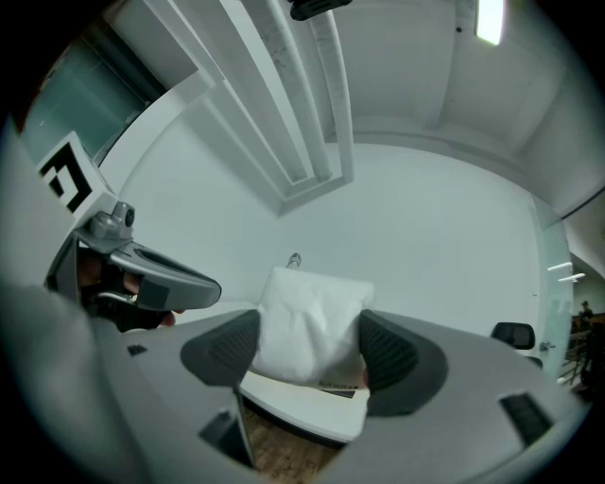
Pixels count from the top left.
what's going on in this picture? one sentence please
a fisheye view from a gripper shows a soft white item between its two dark ribbed fingertips, with a white surface below, pale walls around and another gripper off to the left.

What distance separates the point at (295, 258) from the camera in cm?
About 68 centimeters.

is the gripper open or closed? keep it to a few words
partly open, around a white item

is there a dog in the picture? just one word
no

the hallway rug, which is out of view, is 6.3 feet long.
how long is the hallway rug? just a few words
6.3 feet

